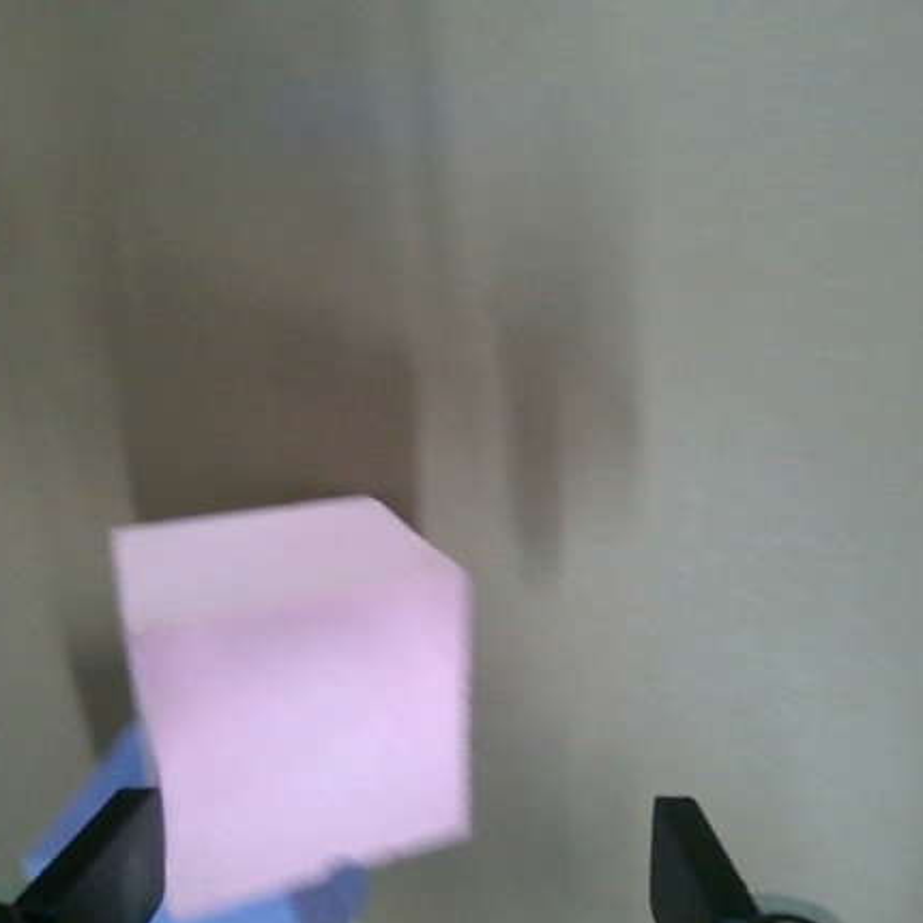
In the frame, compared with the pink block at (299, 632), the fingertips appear lower.
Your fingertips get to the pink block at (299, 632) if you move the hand 1.9 centimetres to the left, 4.4 centimetres up and 1.1 centimetres back.
